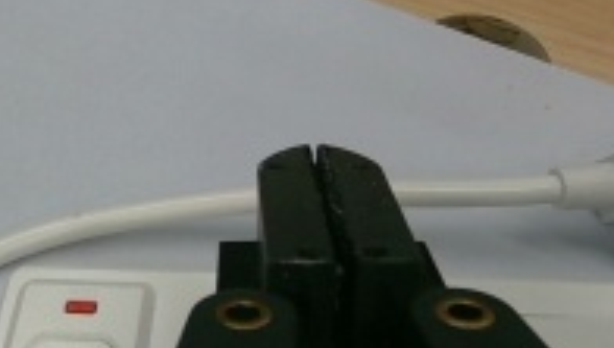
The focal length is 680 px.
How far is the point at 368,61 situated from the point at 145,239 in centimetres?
9.5

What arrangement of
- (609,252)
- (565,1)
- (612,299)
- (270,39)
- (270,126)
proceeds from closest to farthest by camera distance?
(612,299) < (609,252) < (270,126) < (270,39) < (565,1)

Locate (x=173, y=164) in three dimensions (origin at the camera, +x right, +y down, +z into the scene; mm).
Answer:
(-39, -3, 195)

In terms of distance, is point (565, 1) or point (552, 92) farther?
point (565, 1)

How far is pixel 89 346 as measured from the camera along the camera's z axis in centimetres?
13.4

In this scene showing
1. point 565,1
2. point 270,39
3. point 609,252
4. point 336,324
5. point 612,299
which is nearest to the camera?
point 336,324

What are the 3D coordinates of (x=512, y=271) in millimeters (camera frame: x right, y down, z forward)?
(52, 25, 179)

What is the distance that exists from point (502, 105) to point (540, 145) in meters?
0.018

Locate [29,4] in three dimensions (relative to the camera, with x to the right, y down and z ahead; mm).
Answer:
(-98, -60, 233)

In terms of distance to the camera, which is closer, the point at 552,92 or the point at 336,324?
the point at 336,324

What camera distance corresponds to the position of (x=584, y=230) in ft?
0.619

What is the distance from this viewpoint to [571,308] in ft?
0.483

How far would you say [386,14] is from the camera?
0.237m

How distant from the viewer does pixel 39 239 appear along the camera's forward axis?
6.67 inches

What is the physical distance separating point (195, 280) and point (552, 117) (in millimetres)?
126

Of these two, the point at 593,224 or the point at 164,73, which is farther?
the point at 164,73

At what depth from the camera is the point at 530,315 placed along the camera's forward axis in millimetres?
146

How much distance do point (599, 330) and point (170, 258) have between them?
10.0 centimetres

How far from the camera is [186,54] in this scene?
222mm

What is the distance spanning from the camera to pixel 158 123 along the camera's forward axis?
0.203 m

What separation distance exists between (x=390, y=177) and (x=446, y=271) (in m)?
0.032

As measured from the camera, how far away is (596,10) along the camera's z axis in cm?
27.6

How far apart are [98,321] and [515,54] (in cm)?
15.9
